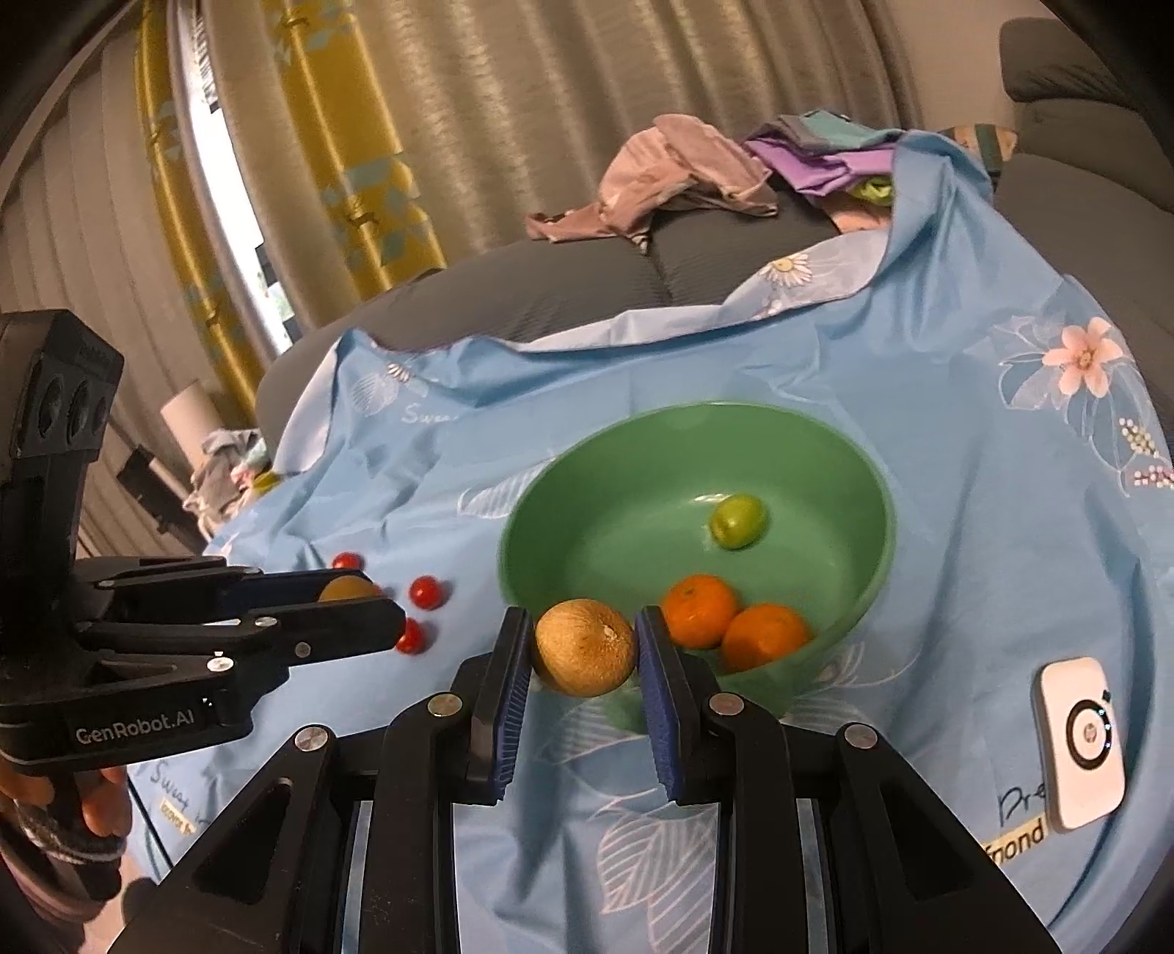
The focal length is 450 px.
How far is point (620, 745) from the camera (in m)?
0.206
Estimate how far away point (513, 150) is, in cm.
79.8
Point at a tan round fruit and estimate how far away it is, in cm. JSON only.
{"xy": [585, 646], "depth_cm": 10.4}
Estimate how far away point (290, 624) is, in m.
0.106
